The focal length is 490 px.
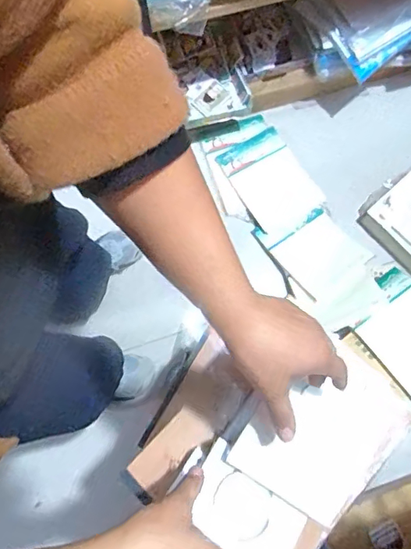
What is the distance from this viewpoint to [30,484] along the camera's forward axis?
3.594 ft

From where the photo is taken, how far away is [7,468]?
1.107 meters

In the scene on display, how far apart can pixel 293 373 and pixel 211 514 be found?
181 millimetres

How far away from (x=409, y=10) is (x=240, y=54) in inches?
15.84

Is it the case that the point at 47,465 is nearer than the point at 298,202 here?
Yes

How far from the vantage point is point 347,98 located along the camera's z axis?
1.291 m

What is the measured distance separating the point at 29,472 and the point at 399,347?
82.6cm

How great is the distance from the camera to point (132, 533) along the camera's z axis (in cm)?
38.0

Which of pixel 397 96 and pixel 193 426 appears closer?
pixel 193 426

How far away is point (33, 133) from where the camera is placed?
28.3 centimetres

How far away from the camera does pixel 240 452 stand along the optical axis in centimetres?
48.8

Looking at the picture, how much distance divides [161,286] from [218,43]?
60.9 cm

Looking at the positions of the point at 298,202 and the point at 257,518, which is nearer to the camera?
the point at 257,518

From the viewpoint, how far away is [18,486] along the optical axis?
3.576 feet

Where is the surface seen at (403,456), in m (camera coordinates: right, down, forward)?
(0.457, 0.413, 1.154)

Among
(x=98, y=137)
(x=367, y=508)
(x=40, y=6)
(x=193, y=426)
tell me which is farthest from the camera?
(x=367, y=508)

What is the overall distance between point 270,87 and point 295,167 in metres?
0.217

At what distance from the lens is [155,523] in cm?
39.2

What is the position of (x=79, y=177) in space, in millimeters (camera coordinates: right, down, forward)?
(-73, -58, 289)

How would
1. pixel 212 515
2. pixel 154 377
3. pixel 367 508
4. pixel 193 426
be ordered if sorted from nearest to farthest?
pixel 212 515 → pixel 193 426 → pixel 367 508 → pixel 154 377

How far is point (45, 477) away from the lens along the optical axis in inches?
43.53

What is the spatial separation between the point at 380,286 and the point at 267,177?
0.408 meters

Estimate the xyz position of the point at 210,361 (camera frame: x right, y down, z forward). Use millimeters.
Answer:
(9, 142, 838)
